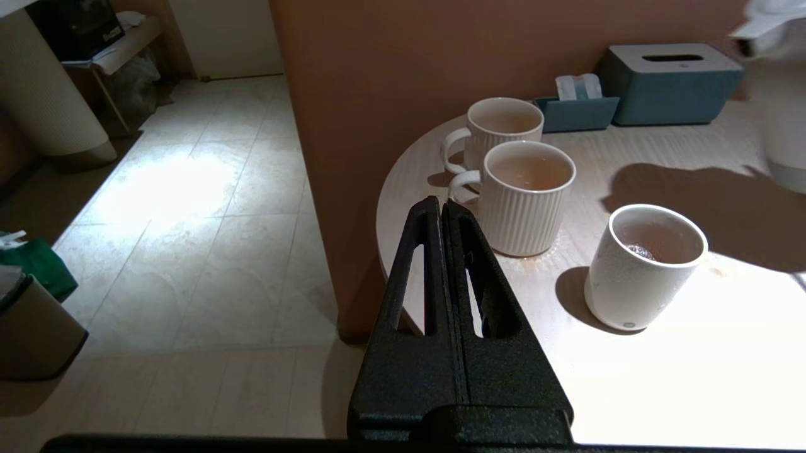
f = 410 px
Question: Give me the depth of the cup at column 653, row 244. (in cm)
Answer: Approx. 37.7 centimetres.

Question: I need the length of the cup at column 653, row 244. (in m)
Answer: Approx. 0.116 metres.

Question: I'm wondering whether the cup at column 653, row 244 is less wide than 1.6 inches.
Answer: No.

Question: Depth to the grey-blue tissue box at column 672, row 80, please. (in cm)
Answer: Approx. 60.9 centimetres.

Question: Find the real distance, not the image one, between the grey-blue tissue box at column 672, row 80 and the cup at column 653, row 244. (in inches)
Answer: Approx. 14.8 inches.

